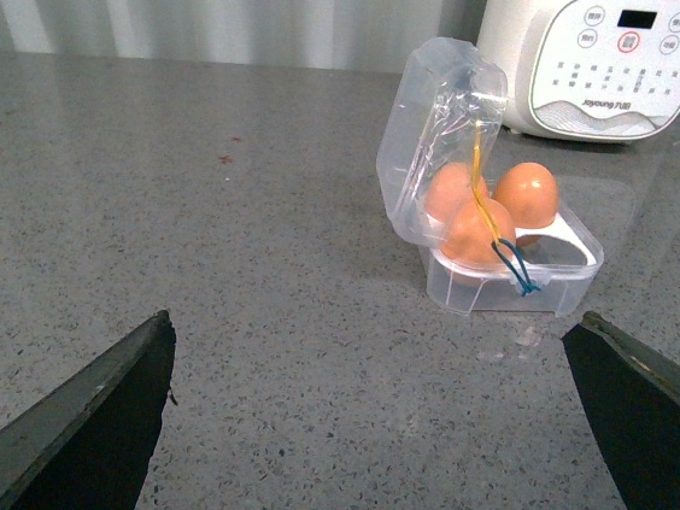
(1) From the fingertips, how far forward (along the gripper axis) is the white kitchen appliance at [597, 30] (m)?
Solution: Measured along the approach axis, the fingertips are short of the white kitchen appliance at [597, 30] by 0.379 meters.
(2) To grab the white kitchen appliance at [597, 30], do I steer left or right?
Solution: Horizontally, the white kitchen appliance at [597, 30] is offset from the gripper to the right.
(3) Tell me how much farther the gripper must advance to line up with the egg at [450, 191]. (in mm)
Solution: In the gripper's forward direction, the gap from the tips to the egg at [450, 191] measures 136 millimeters.
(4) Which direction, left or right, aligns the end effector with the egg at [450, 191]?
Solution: To grasp the egg at [450, 191], the jaws have to slide right.
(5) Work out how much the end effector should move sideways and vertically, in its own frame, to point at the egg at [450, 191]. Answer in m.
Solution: The sideways and vertical offset from the gripper's axis to the egg at [450, 191] is 0.052 meters right and 0.033 meters down.
